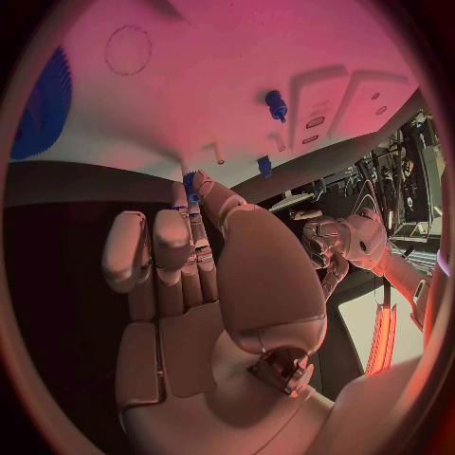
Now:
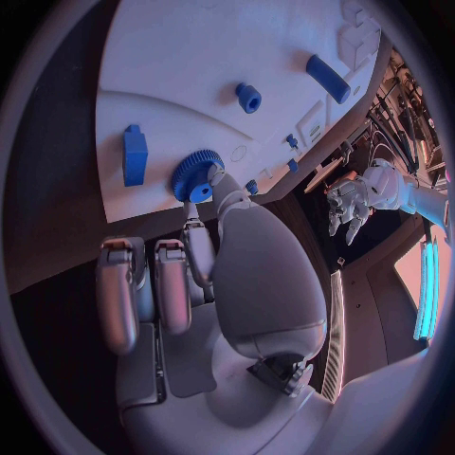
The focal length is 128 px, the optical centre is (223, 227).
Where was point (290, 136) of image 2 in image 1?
[275, 93]
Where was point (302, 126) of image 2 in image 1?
[304, 87]
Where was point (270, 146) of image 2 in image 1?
[228, 87]
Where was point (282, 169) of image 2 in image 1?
[247, 164]
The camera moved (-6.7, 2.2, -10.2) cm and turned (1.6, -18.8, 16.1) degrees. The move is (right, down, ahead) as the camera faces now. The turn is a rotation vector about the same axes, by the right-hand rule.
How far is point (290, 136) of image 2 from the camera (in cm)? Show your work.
Match in image 1: (275, 93)
Lens distortion: too large to triangulate
Estimated depth ≈ 16.6 cm
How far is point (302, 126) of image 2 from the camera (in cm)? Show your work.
Match in image 1: (304, 87)
Lens distortion: too large to triangulate
Estimated depth ≈ 14.9 cm
